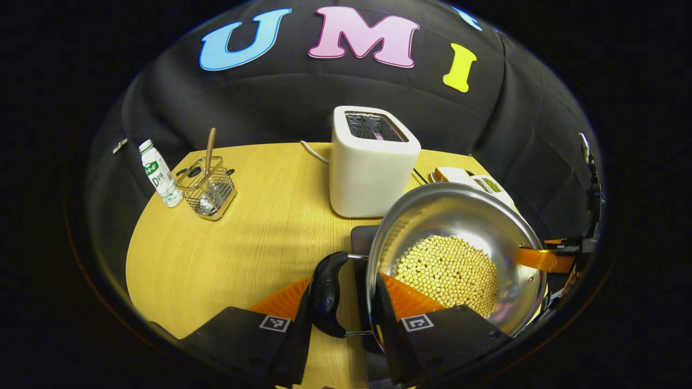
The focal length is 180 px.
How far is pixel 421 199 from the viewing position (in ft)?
0.611

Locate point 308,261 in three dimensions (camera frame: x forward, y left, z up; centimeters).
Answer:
(24.1, 5.5, -10.8)

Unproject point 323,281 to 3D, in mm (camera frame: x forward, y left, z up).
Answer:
(112, 15, -69)

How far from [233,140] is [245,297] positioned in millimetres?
578

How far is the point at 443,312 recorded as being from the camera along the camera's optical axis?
63 mm

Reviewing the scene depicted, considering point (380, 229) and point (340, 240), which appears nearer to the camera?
point (380, 229)

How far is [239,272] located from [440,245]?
0.305 m

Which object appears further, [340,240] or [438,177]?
[438,177]

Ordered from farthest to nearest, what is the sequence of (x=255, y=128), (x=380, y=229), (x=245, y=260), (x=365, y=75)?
(x=255, y=128) > (x=365, y=75) > (x=245, y=260) > (x=380, y=229)

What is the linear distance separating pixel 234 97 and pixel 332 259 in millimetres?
608

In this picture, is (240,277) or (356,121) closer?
(240,277)

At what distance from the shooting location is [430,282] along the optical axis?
17.0cm

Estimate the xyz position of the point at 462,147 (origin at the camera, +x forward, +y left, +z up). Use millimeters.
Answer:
(639, -550, 274)

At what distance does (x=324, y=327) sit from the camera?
3.39 inches

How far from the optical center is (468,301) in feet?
0.462

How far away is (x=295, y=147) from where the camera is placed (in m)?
0.480

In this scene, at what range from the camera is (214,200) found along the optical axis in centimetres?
25.8

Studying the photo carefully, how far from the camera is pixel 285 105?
45.2 cm

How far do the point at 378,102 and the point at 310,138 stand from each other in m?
0.273

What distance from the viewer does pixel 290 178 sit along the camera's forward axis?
378 mm

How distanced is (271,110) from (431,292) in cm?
63.8

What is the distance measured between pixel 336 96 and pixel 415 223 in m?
0.487

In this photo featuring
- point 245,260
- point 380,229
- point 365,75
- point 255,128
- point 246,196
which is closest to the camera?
point 380,229
